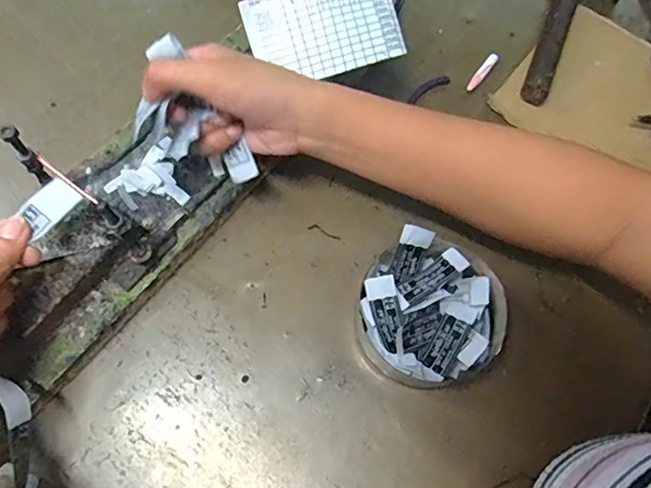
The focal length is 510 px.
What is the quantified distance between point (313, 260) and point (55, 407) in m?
0.200

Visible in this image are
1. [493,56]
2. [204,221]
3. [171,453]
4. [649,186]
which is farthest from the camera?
[493,56]

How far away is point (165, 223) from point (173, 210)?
0.012 m

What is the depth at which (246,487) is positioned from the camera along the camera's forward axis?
329 mm

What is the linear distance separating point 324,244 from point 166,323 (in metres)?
0.128

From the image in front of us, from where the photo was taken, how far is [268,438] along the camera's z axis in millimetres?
340

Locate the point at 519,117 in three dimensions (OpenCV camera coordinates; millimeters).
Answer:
(169, -110, 446)

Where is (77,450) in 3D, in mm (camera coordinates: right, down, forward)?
(-159, 132, 331)

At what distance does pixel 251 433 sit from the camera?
1.117ft

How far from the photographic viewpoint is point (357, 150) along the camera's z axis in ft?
1.089

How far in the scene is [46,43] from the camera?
460 mm

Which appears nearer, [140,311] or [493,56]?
[140,311]

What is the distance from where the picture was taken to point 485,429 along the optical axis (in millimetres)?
350

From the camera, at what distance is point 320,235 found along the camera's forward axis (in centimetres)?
39.8

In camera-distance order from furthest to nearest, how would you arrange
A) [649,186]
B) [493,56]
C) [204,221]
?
[493,56] > [204,221] > [649,186]

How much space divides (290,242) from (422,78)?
198 mm

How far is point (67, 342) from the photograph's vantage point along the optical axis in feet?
1.115

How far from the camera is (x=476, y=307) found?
0.347 metres

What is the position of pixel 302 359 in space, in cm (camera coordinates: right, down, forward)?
(-1.6, 8.1, 36.0)

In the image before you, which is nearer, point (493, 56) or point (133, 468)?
point (133, 468)

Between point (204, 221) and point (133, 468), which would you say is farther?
point (204, 221)

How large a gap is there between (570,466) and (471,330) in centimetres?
10.5

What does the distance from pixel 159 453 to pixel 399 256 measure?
0.670 ft
